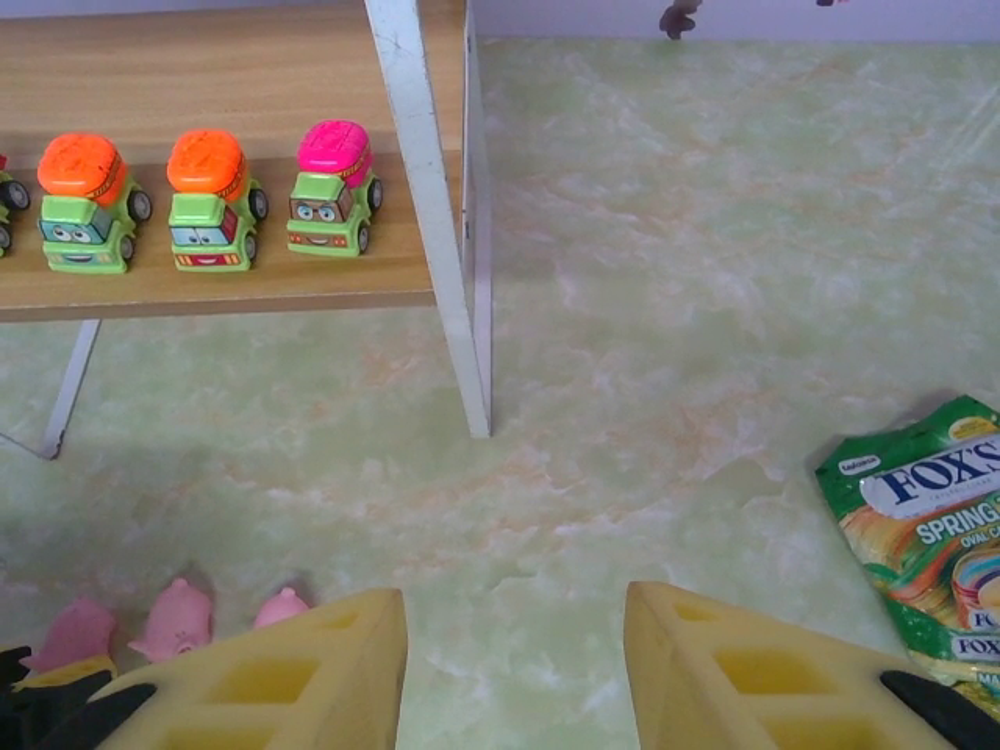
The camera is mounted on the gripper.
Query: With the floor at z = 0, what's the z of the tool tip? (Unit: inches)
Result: 10.4
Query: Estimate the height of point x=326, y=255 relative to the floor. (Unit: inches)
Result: 6.4
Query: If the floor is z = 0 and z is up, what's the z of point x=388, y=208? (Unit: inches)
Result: 6.4
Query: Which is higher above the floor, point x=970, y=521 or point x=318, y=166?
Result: point x=318, y=166
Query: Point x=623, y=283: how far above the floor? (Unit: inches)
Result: 0.0
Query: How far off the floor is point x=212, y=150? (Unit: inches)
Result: 7.7
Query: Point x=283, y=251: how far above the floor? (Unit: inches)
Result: 6.4
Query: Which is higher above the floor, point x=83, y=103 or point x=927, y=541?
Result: point x=83, y=103
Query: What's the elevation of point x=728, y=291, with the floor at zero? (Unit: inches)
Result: 0.0
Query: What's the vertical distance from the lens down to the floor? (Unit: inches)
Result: 14.3
